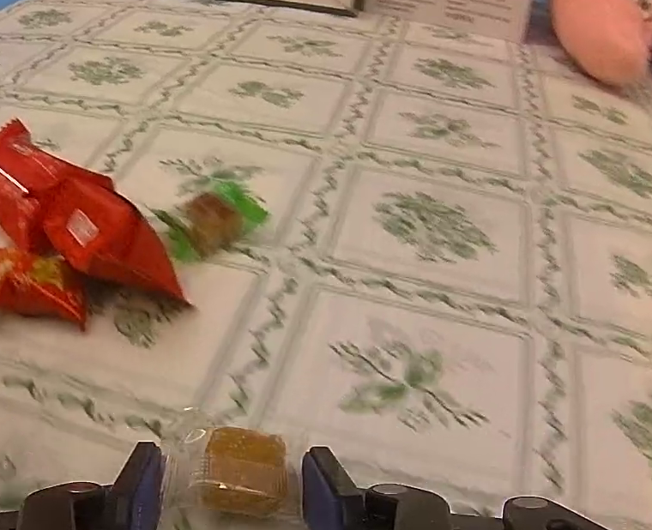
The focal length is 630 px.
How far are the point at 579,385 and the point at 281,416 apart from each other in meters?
0.106

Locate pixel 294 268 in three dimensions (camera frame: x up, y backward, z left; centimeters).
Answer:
(-0.1, -24.6, 1.2)

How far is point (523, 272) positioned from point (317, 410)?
113 mm

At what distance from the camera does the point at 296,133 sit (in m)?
0.322

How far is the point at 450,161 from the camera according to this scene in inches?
12.37

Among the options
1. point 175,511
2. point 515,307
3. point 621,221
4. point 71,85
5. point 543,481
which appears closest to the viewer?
point 175,511

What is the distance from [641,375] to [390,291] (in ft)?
0.336

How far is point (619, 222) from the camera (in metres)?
0.294

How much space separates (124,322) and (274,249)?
6.8cm

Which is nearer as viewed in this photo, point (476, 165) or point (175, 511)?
point (175, 511)

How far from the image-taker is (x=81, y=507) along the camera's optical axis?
0.085 metres

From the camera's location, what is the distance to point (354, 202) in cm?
28.1

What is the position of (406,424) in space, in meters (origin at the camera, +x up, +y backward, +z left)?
(-0.049, -0.195, -0.026)

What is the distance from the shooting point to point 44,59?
0.376 metres

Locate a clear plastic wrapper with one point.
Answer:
[242, 472]

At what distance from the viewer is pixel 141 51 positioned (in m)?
0.392

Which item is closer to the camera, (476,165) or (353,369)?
(353,369)

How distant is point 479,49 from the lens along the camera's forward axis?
45.7 cm
